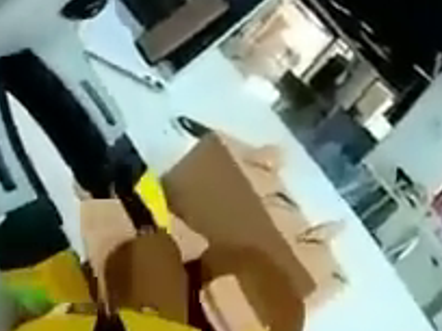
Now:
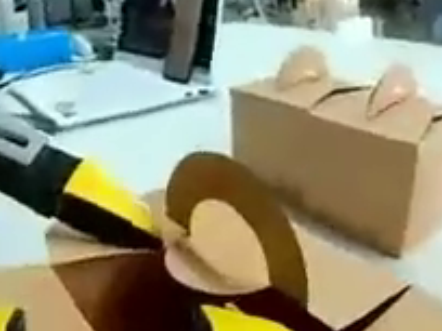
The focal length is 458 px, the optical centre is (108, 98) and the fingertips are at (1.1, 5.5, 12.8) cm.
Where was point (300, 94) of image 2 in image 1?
[257, 176]
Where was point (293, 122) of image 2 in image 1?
[241, 195]
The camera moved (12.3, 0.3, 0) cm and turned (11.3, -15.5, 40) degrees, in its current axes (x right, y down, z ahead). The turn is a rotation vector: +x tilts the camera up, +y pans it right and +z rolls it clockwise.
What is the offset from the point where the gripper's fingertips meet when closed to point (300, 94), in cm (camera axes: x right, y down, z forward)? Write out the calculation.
Same point in image 1: (257, 176)
Lens distortion: noticeable, but triangulation still works here
Corrected for the turn = (257, 176) rotated by (-11.3, 15.5, -40) degrees = (462, 99)
Parallax in x = 462 - 300 = 162 px
Pixels from centre = 462 - 108 = 354 px
Depth = (focal length · move right - pixels from centre · move ahead) / parallax = (458 · 12.3 - 354 · 0) / 162 = (5633.4 - 0) / 162 = 5633.4 / 162 = 34.8 cm
Right of the camera ≈ 15.5 cm
Down from the camera ≈ -0.4 cm
Offset = (right, down, depth) - fingertips = (15.5, -0.4, 34.8) - (1.1, 5.5, 12.8) = (14.4, -5.9, 22.0) cm
Between the fingers? no
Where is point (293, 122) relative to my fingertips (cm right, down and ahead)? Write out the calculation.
Same point in image 1: (241, 195)
Lens distortion: noticeable, but triangulation still works here
Corrected for the turn = (241, 195) rotated by (-11.3, 15.5, -40) degrees = (464, 129)
Parallax in x = 464 - 293 = 171 px
Pixels from centre = 464 - 108 = 356 px
Depth = (focal length · move right - pixels from centre · move ahead) / parallax = (458 · 12.3 - 356 · 0) / 171 = (5633.4 - 0) / 171 = 5633.4 / 171 = 32.9 cm
Right of the camera ≈ 14.1 cm
Down from the camera ≈ 1.8 cm
Offset = (right, down, depth) - fingertips = (14.1, 1.8, 32.9) - (1.1, 5.5, 12.8) = (13.0, -3.7, 20.1) cm
Between the fingers? no
